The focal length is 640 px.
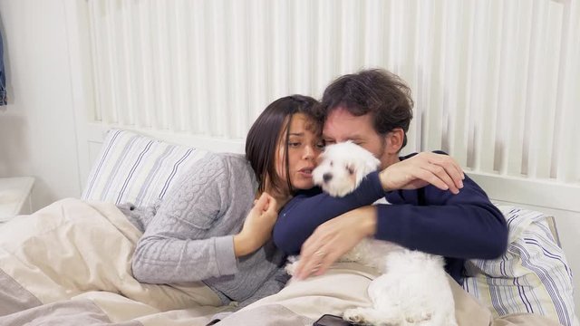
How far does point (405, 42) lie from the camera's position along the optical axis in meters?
1.82

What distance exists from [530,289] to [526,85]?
54cm

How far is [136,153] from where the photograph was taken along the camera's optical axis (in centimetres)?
224

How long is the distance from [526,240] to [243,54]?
113cm

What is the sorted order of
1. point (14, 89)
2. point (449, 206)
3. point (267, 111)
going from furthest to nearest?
1. point (14, 89)
2. point (267, 111)
3. point (449, 206)

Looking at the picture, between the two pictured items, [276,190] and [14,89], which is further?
[14,89]

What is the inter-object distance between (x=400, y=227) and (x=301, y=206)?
0.25 meters

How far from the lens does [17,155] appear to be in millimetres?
2871

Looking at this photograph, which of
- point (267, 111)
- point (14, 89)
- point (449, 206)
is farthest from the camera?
point (14, 89)

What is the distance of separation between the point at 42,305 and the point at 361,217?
0.73m

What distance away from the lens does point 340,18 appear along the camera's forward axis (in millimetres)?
1963

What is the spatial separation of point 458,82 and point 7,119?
202 cm

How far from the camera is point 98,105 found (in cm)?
272

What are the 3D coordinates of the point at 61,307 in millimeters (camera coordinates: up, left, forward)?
(-319, 505, 1404)

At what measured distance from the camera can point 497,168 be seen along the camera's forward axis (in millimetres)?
1782

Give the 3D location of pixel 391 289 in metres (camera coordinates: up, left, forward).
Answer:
(-0.26, -0.20, 1.29)

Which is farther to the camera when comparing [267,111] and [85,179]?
[85,179]

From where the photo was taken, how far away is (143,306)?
1.50m

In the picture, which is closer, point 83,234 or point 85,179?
point 83,234

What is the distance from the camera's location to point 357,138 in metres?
1.54

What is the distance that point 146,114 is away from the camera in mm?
2545

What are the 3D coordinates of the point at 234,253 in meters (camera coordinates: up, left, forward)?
(-0.21, 0.13, 1.49)

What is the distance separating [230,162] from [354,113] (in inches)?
13.4
